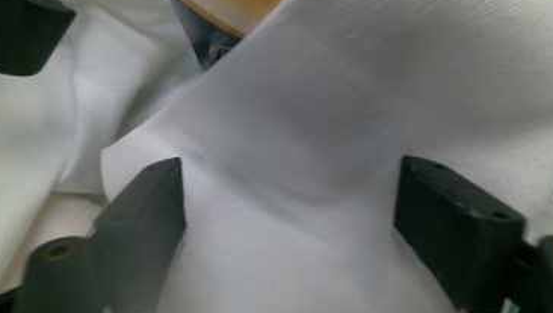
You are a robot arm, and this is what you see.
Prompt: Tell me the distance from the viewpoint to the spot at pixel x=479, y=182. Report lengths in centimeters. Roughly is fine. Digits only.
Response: 9

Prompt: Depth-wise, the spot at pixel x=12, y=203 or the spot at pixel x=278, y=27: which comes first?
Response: spot at pixel x=278, y=27

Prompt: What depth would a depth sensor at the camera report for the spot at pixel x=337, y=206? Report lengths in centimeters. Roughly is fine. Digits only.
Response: 10

